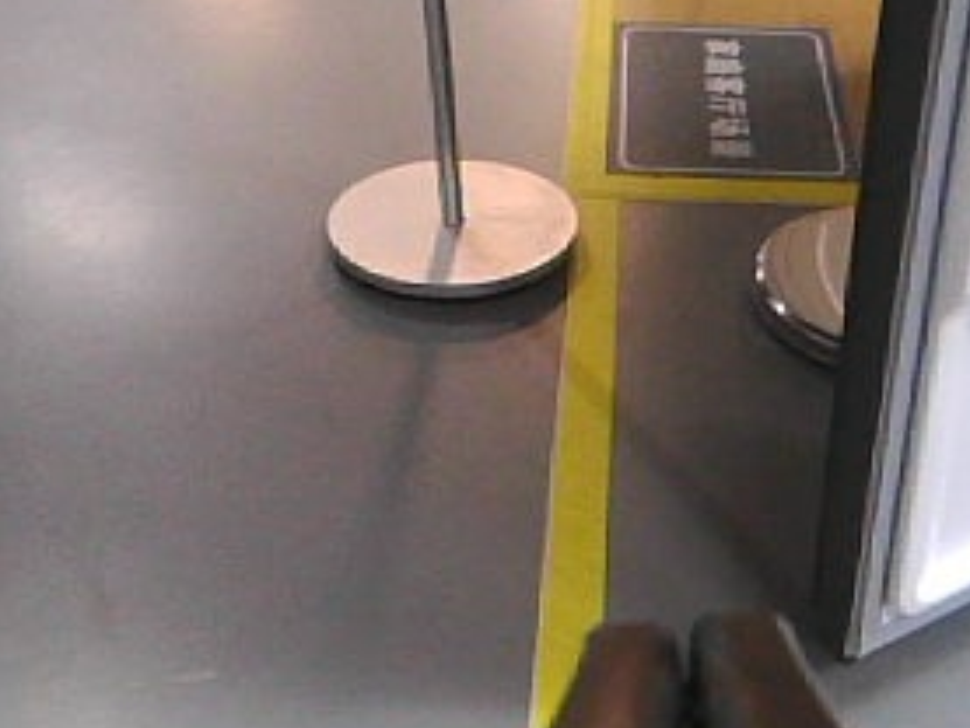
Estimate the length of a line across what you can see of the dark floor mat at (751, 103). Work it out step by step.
Actual span: about 29.3 cm
Endpoints: (616, 98), (843, 107)
Apparent span = sqrt((843 - 616)^2 + (107 - 98)^2) = 227 px
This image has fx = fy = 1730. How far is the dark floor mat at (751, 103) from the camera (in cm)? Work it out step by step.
Distance from the camera = focal length * actual span / apparent span = 1730 * 29.3 / 227 = 223.3 cm
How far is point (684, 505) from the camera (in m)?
1.536
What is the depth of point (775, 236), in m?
1.878
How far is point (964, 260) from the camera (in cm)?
111.1
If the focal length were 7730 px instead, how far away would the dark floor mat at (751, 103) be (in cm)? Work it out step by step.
Distance from the camera = focal length * actual span / apparent span = 7730 * 29.3 / 227 = 997.7 cm
